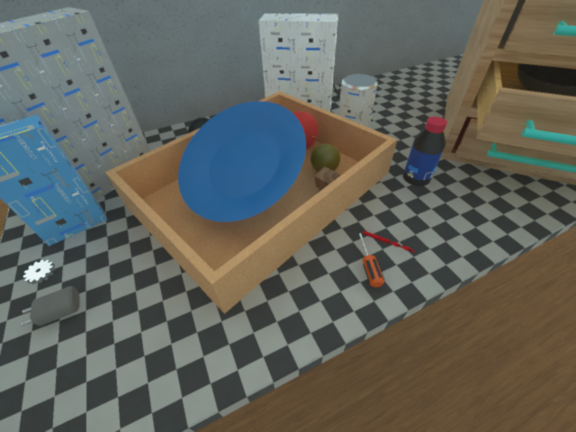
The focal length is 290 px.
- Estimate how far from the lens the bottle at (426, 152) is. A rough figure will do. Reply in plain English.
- Close to 496 mm.
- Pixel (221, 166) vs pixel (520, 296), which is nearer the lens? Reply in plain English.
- Pixel (221, 166) is in front.
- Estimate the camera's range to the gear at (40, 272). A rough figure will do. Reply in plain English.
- 432 mm, roughly.
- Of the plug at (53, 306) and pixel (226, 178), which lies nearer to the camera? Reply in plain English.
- The plug at (53, 306) is closest.
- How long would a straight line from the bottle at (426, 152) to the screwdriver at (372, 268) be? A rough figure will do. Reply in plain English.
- That's roughly 233 mm.
